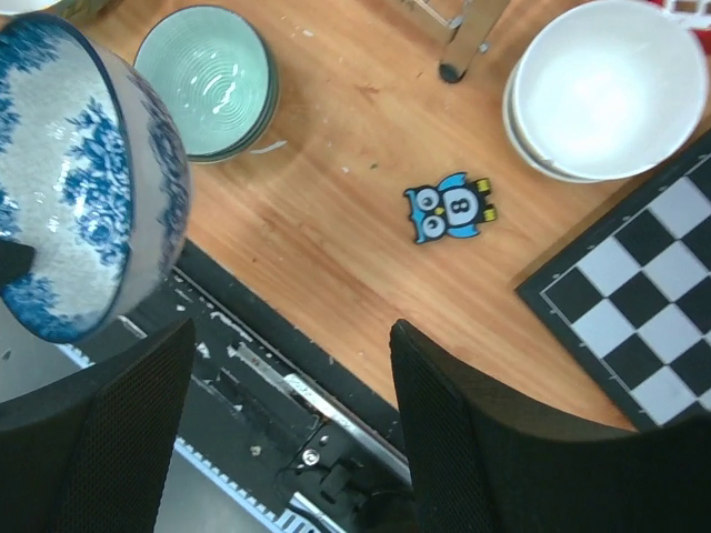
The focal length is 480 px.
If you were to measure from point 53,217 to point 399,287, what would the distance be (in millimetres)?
286

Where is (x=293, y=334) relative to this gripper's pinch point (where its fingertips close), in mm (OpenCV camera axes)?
(-37, 44, 292)

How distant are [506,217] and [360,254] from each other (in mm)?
129

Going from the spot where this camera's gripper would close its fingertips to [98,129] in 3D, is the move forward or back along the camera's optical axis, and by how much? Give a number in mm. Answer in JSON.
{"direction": "forward", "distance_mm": 50}

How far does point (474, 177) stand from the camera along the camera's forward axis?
422mm

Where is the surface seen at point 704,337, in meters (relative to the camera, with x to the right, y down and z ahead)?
(0.275, 0.056, 0.404)

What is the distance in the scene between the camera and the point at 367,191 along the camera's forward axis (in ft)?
1.390

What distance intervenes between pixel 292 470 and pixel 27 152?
1.126 feet

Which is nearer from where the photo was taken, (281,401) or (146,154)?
(146,154)

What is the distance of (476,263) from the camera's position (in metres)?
0.425

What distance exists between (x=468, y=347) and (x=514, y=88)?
0.703 ft

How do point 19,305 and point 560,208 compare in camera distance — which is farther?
point 560,208

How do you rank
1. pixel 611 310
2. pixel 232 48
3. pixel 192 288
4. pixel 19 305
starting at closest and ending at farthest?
1. pixel 19 305
2. pixel 232 48
3. pixel 611 310
4. pixel 192 288

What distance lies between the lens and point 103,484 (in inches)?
3.09

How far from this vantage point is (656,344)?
405 mm

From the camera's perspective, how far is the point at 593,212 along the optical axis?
0.422 m

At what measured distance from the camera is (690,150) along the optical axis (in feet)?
1.306

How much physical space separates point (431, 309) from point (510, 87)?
18.8cm

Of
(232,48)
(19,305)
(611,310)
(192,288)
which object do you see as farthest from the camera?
(192,288)

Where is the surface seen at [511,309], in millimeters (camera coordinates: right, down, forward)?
(133, 37, 426)

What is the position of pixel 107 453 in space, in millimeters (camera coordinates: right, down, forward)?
(-43, 33, 80)

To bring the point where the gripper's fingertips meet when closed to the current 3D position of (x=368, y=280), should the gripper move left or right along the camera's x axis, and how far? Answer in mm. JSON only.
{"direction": "right", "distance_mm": 31}

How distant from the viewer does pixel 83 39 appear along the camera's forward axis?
14.0 cm

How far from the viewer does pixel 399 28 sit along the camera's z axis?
0.418 metres

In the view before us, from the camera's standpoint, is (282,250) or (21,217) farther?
(282,250)

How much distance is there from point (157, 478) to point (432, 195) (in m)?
0.335

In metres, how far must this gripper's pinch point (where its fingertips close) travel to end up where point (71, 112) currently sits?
0.140
